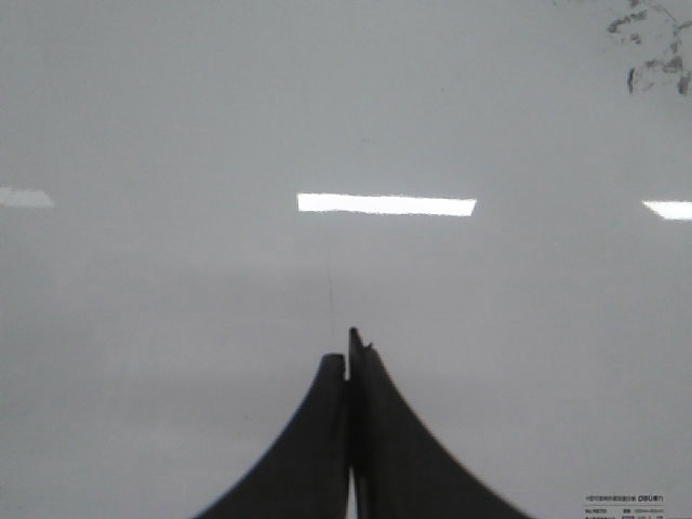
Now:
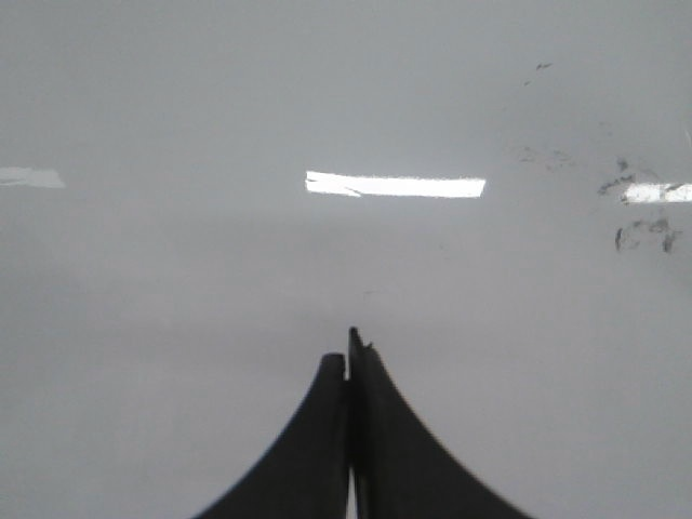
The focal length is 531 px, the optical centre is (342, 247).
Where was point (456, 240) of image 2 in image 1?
[459, 78]
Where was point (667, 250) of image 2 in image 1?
[682, 89]
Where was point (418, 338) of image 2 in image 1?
[420, 185]
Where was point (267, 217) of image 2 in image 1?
[255, 56]
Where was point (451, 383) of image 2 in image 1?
[455, 233]
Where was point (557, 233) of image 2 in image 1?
[566, 70]
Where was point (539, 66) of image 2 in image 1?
out of view
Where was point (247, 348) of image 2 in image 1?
[233, 198]
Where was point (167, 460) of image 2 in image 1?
[143, 323]
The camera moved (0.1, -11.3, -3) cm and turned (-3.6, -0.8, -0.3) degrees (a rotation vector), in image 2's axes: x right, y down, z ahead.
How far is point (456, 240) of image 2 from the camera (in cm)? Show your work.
In image 1: (459, 78)
Lens distortion: small
Corrected for the turn = (459, 78) rotated by (3.6, 0.8, 0.3) degrees = (471, 40)
Shift in y = 40 − 240 = -200 px
Pixels from centre = 40 − 247 = -207 px
Depth = (focal length × move down − pixels from centre × move ahead) ÷ shift = (531 × (-11.3) − (-207) × (-3)) ÷ (-200) = (-6000.3 − 621) ÷ (-200) = -6621.3 ÷ (-200) = 33.1 cm
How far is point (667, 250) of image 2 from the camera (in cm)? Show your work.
In image 1: (682, 89)
Lens distortion: small
Corrected for the turn = (682, 89) rotated by (3.6, 0.8, 0.3) degrees = (701, 52)
Shift in y = 52 − 250 = -198 px
Pixels from centre = 52 − 247 = -195 px
Depth = (focal length × move down − pixels from centre × move ahead) ÷ shift = (531 × (-11.3) − (-195) × (-3)) ÷ (-198) = (-6000.3 − 585) ÷ (-198) = -6585.3 ÷ (-198) = 33.3 cm
